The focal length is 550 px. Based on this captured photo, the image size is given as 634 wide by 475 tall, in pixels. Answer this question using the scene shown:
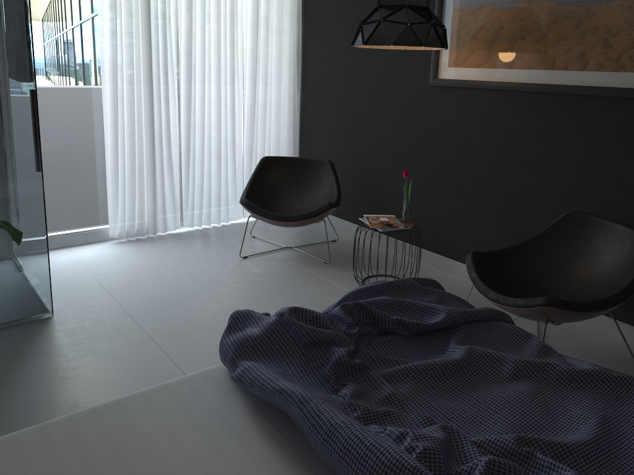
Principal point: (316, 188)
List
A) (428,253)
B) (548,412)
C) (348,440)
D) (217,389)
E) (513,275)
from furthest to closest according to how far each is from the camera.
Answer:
1. (428,253)
2. (513,275)
3. (217,389)
4. (548,412)
5. (348,440)

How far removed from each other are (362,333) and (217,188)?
3231 millimetres

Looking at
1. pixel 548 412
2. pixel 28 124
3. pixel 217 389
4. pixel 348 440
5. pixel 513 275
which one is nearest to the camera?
pixel 348 440

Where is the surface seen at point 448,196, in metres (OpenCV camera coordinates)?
(0.95, 0.06, 3.94)

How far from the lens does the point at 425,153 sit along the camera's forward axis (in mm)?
4072

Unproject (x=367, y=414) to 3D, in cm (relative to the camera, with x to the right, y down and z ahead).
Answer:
(13, 60, 145)

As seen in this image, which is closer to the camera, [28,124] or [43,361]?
[43,361]

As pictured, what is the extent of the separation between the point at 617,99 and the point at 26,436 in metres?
3.05

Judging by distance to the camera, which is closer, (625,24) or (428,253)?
(625,24)

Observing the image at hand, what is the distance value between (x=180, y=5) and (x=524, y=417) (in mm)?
3907

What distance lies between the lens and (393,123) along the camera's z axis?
14.1 ft

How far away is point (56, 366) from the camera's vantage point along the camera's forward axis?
2.61 meters

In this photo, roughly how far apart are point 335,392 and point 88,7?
3.62m

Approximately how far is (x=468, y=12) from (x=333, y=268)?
6.57ft

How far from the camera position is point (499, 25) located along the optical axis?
3.46m

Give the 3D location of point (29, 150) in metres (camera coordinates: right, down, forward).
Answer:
(-1.51, -0.20, 2.88)

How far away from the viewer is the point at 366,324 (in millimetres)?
1888

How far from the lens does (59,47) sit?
4.00 meters

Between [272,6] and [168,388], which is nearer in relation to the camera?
[168,388]

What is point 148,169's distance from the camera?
14.7 feet

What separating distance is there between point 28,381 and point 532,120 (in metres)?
3.06

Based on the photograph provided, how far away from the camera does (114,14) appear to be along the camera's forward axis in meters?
4.02

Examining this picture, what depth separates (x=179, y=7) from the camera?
4354mm
